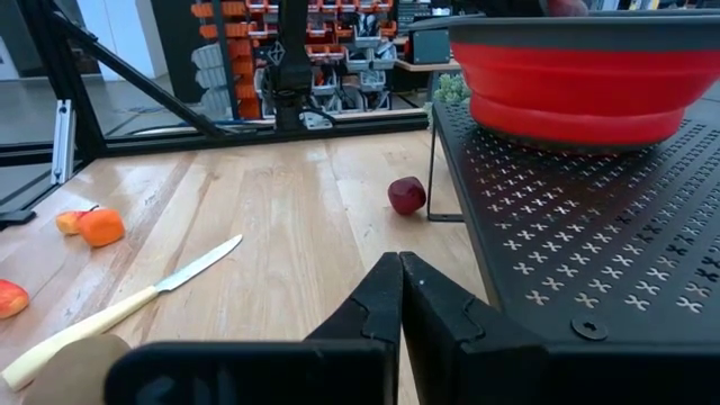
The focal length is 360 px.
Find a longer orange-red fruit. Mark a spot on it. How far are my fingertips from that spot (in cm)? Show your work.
Where the fingertips would meet: at (396, 266), depth ≈ 10.9 cm
Longer orange-red fruit: at (14, 296), depth ≈ 31.0 cm
Ahead = object depth - fingertip depth = 31.0 - 10.9 = 20.1 cm
Right of the fingertips ≈ -31.1 cm
Down from the fingertips ≈ 6.0 cm
Total distance = √(ahead² + right² + down²) = √(20.1² + (-31.1)² + 6.0²) = 37.5 cm
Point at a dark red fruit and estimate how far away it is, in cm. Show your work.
Location: (406, 190)
Edge pixels: (391, 203), (422, 187)
Span in pixels = √((422 - 391)² + (203 - 187)²) = 35 px
Real span ≈ 4.1 cm
Depth = focal length × real span / span in pixels = 360 × 4.1 / 35 = 42.2 cm
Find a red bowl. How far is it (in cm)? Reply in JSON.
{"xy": [591, 80], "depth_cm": 19.6}
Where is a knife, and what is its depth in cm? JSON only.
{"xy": [18, 375], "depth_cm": 25.0}
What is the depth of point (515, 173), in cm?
21.7
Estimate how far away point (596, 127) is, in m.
0.21
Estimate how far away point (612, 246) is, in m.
0.15
